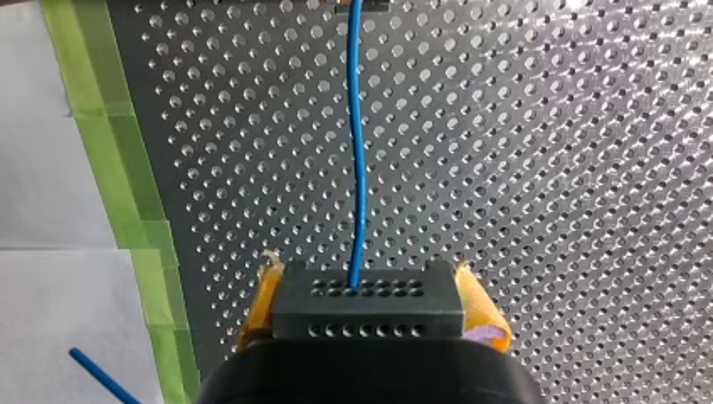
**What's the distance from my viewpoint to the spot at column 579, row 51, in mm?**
Approximately 386 mm

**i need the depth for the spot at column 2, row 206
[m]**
Approximately 0.446 m

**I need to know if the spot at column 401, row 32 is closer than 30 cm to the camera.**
No

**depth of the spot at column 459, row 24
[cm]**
Approximately 38.0 cm

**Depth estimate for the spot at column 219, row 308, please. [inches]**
Approximately 18.9 in

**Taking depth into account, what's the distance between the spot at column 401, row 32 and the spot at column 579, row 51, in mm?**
Approximately 136 mm

